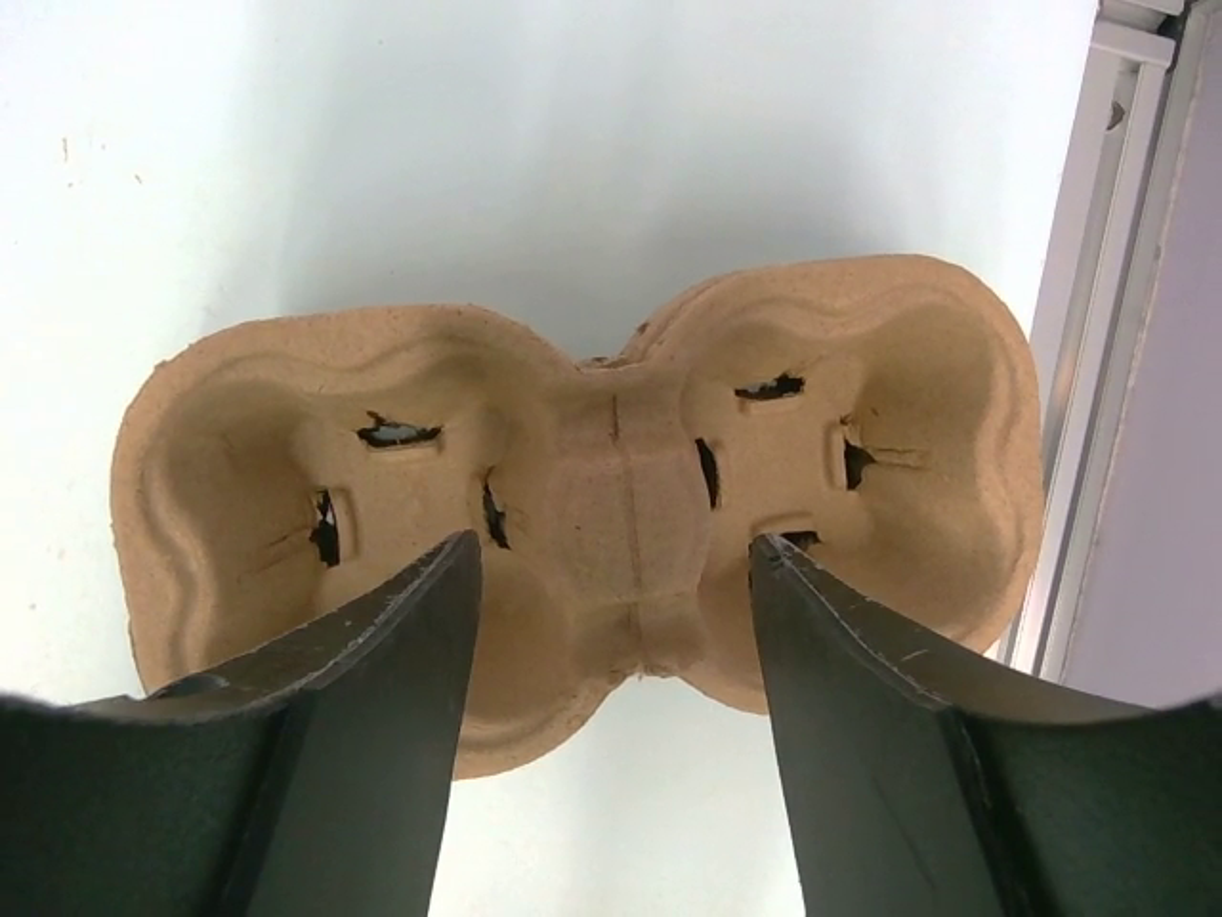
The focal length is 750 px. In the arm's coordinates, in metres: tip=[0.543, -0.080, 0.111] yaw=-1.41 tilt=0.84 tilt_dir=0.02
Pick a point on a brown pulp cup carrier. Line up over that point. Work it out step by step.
Brown pulp cup carrier: at (842, 405)
Where the gripper would land: (599, 531)
Error right in the picture ≈ 0.074 m
Error up in the picture ≈ 0.030 m
Picture right, in the arm's axes = (cos(yaw), sin(yaw)) = (cos(-1.41), sin(-1.41)) = (0.160, -0.987)
Picture up, in the arm's axes = (-sin(yaw), cos(yaw)) = (0.987, 0.160)
Move = error right × picture right + error up × picture up = 0.074 × (0.160, -0.987) + 0.030 × (0.987, 0.160) = (0.041, -0.068) m
New position = tip + move = (0.543, -0.080) + (0.041, -0.068) = (0.584, -0.148) m
Distance to move = √(0.041² + (-0.068)²) = 0.079 m
Already lined up (within 0.02 m)? 0.079 ≥ 0.02, so no
